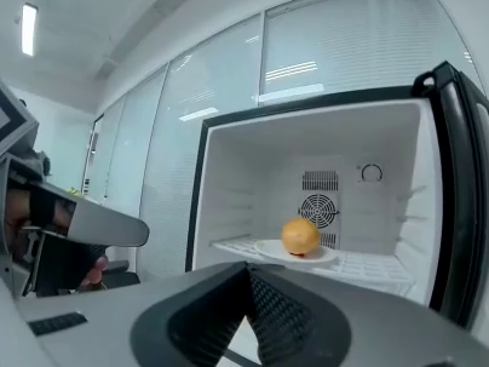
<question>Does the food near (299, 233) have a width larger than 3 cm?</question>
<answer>Yes</answer>
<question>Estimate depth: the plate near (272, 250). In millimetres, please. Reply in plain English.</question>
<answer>In this image, the depth of the plate near (272, 250) is roughly 310 mm.</answer>
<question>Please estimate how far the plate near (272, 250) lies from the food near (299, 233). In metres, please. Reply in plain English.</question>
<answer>The distance from the plate near (272, 250) to the food near (299, 233) is 0.061 m.</answer>
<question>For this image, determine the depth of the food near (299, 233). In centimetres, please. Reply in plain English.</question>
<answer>Measured from the camera, the food near (299, 233) is 28.6 cm away.</answer>
